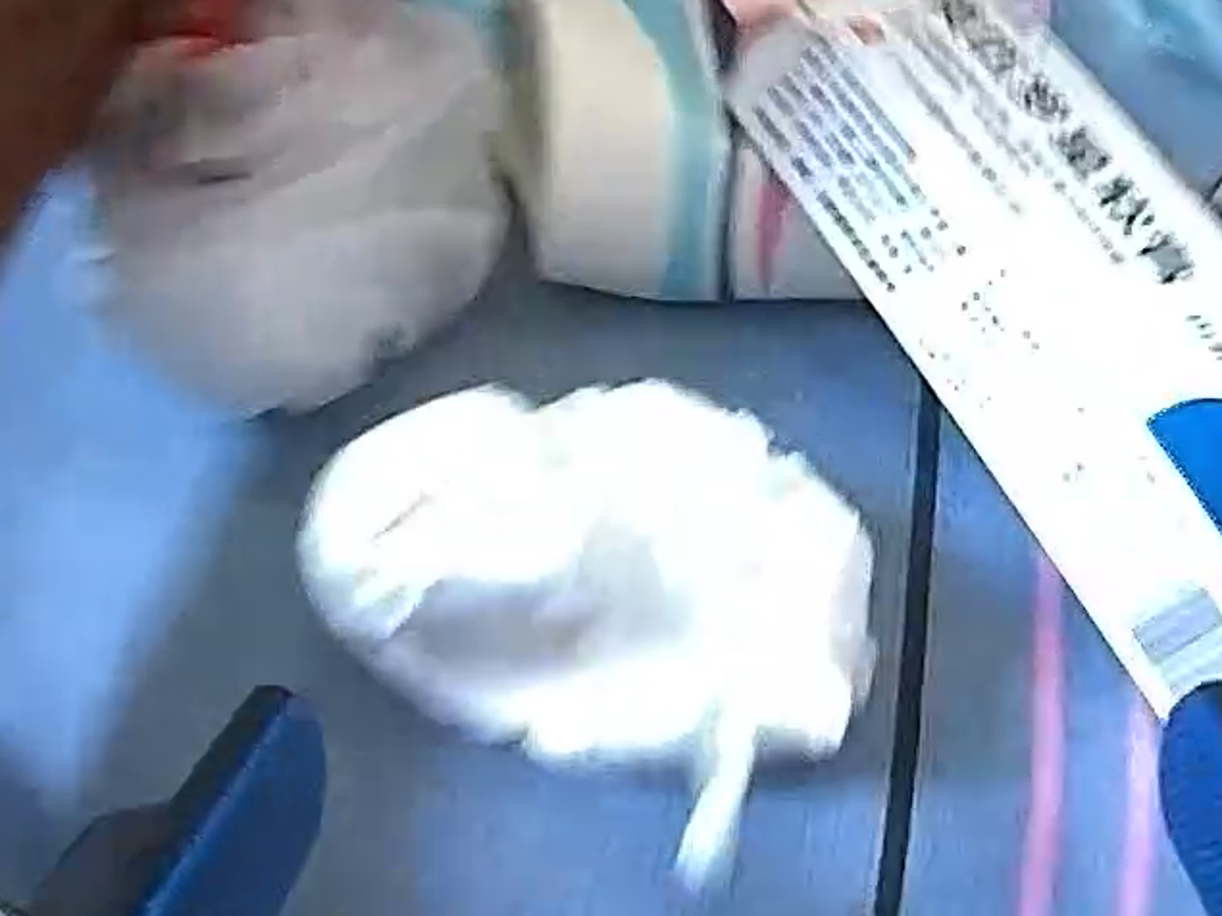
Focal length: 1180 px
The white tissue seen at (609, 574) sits 13.8 centimetres from the camera.
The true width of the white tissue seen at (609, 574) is 6.5 centimetres.
